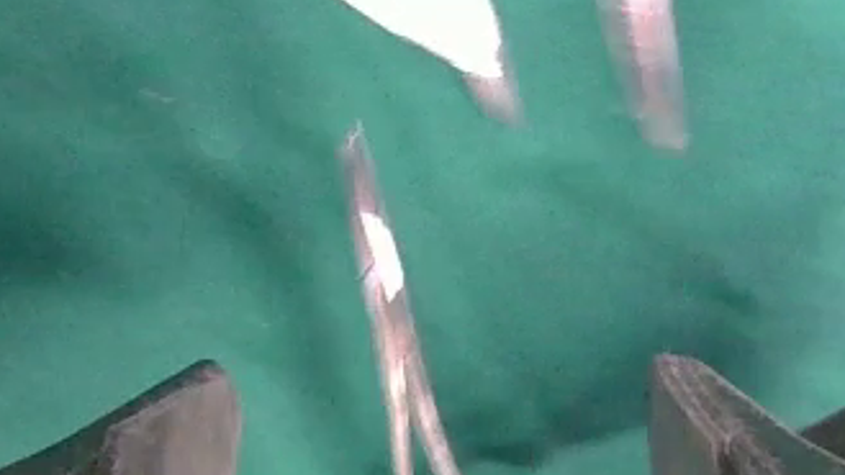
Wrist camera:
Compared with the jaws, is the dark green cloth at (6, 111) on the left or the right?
It's left for the dark green cloth at (6, 111).
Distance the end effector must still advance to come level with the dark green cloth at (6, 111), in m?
Estimated 0.025 m.
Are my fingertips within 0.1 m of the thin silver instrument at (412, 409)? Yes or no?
Yes.
